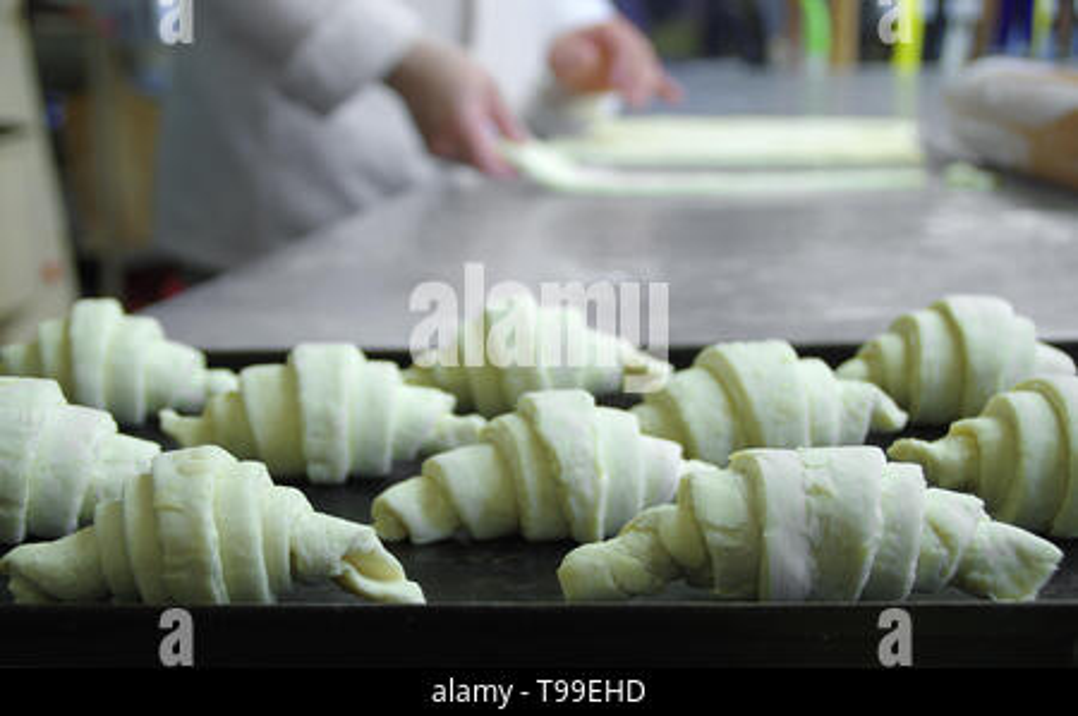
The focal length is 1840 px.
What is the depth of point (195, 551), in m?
0.51
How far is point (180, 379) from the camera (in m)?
0.62
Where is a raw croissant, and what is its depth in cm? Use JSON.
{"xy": [813, 535], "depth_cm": 50.4}
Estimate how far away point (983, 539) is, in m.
0.51
